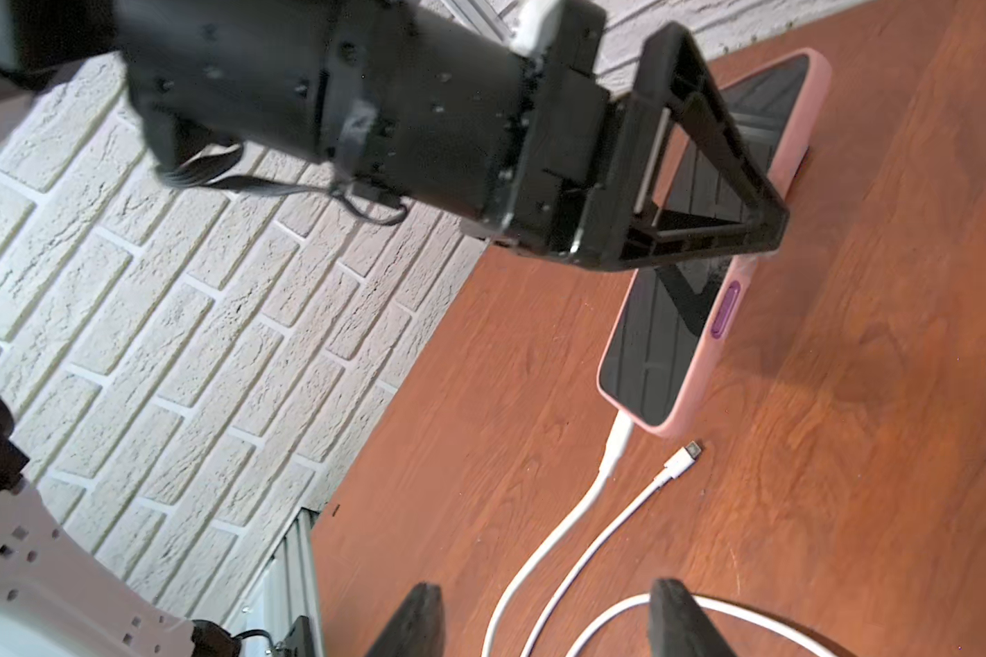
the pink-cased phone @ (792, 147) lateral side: right
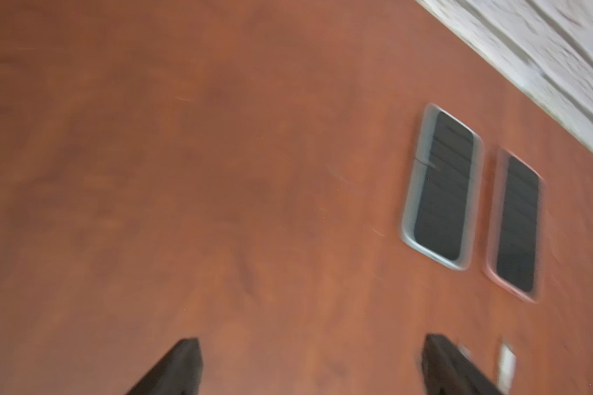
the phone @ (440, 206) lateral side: right
